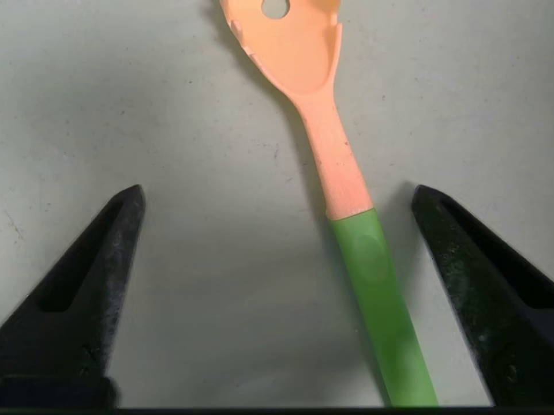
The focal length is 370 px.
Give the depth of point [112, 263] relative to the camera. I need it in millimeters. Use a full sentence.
Seen from the camera, point [112, 263] lies at a depth of 91 millimeters.
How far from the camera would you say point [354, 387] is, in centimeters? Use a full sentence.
The distance between the lens and point [354, 387] is 13.2 centimeters.
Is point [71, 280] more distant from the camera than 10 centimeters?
No
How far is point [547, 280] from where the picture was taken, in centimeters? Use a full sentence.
Point [547, 280] is at a depth of 8.4 centimeters.
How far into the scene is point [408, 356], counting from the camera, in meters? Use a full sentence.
The distance from the camera to point [408, 356] is 0.121 meters.
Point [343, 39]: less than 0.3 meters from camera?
Yes
